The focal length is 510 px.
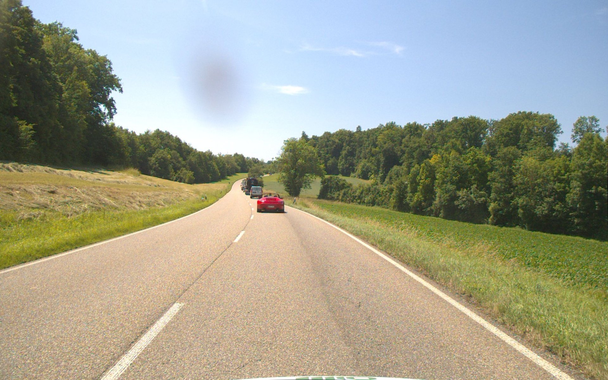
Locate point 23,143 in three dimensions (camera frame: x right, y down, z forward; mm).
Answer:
(-27004, -3916, 48330)

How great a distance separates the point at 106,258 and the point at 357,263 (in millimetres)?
5535

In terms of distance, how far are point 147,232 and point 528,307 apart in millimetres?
14634

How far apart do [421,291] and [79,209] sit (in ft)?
57.9

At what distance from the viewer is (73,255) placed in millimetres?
11804

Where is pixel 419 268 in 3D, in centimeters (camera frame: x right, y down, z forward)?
(225, 158, 1041)

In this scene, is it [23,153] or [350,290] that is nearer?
[350,290]

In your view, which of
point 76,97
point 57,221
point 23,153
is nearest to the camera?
point 57,221

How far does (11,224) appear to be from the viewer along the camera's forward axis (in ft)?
51.4

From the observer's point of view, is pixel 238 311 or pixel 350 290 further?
pixel 350 290

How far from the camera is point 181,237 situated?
16400 mm

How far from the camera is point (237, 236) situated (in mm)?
16977

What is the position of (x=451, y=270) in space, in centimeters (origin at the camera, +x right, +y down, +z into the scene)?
(256, 143, 922)

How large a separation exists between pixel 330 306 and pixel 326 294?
0.80 m

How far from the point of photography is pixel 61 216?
63.9ft

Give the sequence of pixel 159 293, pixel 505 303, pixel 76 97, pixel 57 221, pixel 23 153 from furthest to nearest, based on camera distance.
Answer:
pixel 76 97
pixel 23 153
pixel 57 221
pixel 159 293
pixel 505 303

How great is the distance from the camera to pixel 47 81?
6412 cm

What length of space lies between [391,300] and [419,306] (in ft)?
1.61

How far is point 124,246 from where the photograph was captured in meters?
13.8

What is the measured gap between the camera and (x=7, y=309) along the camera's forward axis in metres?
6.58

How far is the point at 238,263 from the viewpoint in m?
10.7

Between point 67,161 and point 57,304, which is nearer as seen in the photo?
point 57,304

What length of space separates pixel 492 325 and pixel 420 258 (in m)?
5.13
